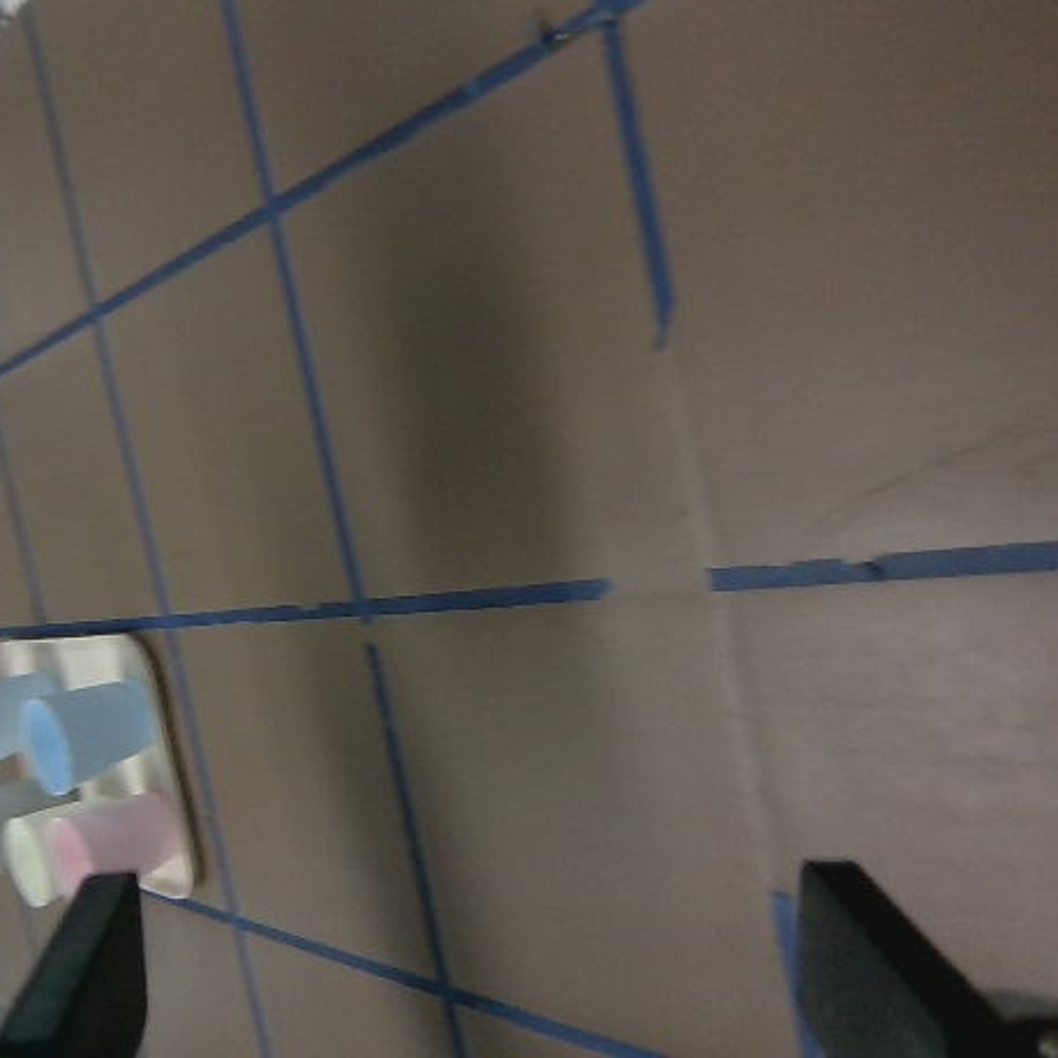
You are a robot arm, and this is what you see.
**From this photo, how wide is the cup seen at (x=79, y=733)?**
6.5 centimetres.

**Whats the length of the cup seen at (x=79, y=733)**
10.7 centimetres.

